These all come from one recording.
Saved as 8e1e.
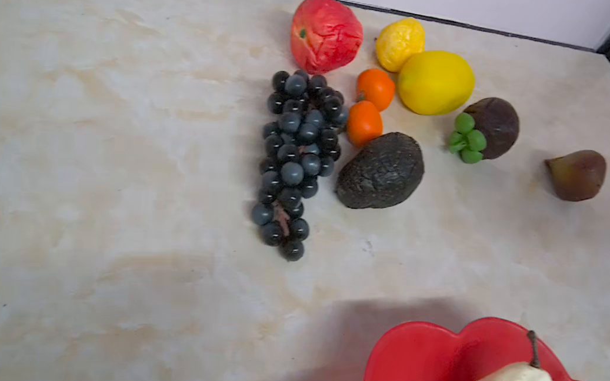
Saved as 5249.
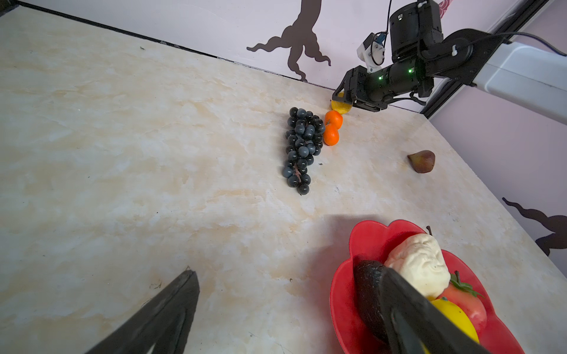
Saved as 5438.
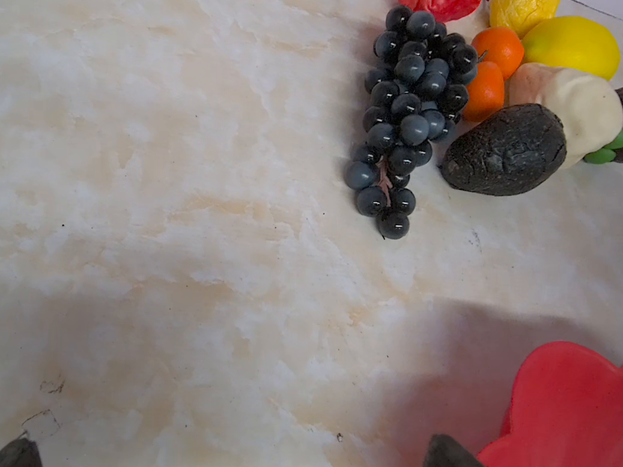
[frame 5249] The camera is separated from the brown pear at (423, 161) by 472 mm.
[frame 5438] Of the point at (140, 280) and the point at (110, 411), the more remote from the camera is the point at (140, 280).
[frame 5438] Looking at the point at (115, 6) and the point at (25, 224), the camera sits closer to the point at (25, 224).
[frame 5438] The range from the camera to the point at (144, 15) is 264 mm.
